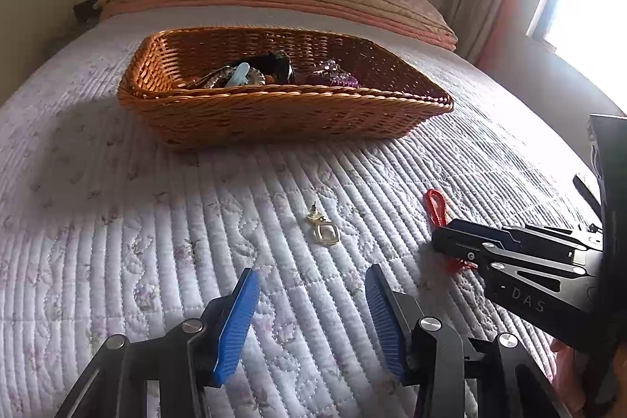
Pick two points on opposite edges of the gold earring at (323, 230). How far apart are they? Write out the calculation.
Physical size: about 2.6 cm
Edges: (308, 213), (335, 244)
Apparent size = sqrt((335 - 308)^2 + (244 - 213)^2) = 41 px
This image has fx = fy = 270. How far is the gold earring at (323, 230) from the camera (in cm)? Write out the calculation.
Depth = focal length * physical size / apparent size = 270 * 2.6 / 41 = 17.1 cm
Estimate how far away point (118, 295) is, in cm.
11.0
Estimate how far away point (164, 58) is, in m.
0.23
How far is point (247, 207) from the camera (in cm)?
16.9
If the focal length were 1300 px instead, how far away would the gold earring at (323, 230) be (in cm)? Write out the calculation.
Depth = focal length * physical size / apparent size = 1300 * 2.6 / 41 = 82.4 cm
